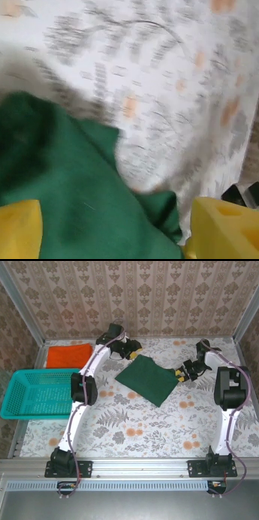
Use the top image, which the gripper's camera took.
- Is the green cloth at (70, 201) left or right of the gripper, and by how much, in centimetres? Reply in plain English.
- Relative to the jaws, the side-to-side position of the green cloth at (70, 201) is 1.8 cm to the left.
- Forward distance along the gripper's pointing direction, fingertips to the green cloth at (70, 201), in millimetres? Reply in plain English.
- Along the tool axis, the green cloth at (70, 201) sits beyond the tool tip by 23 mm.
